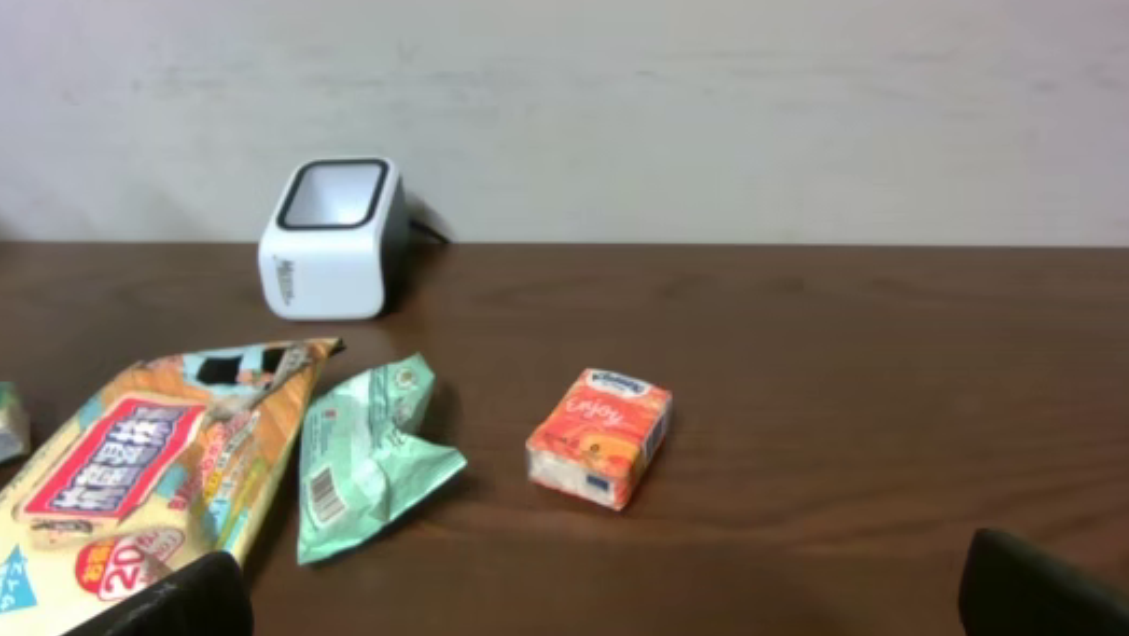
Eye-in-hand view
Determine the physical width of the orange carton. (Unit: millimeters) Digits only.
Answer:
55
Depth estimate for the small green tissue pack, please. (Unit: millimeters) Digits only.
Answer:
309
Depth to the orange carton, please. (Unit: millimeters) Digits only.
Answer:
331
